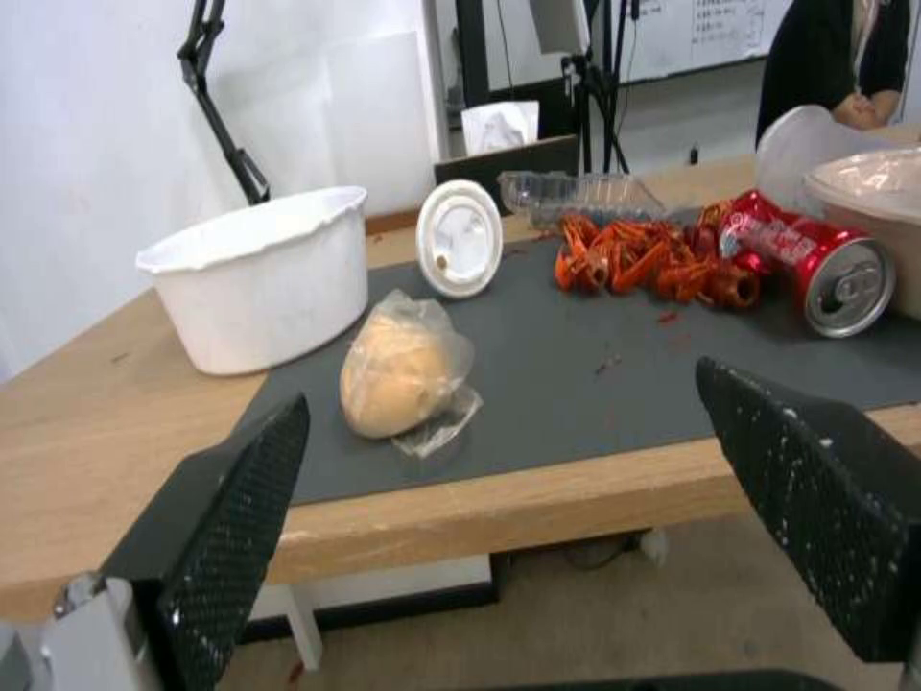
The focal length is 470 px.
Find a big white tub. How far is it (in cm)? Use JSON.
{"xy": [259, 274], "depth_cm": 39.5}
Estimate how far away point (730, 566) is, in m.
1.24
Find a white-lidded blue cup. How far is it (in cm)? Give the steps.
Position in the image: (460, 239)
Edges: (415, 239), (503, 239)
Span in pixels = 503 - 415 = 88 px
Real span ≈ 9.0 cm
Depth = focal length × real span / span in pixels = 470 × 9.0 / 88 = 48.1 cm
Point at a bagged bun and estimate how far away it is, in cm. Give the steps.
Position in the image: (403, 377)
Edges: (351, 344), (479, 408)
Span in pixels = √((479 - 351)² + (408 - 344)²) = 143 px
Real span ≈ 9.1 cm
Depth = focal length × real span / span in pixels = 470 × 9.1 / 143 = 29.9 cm
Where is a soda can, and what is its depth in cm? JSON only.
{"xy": [815, 263], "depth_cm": 30.7}
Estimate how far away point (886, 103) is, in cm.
163.5
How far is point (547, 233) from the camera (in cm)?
63.3
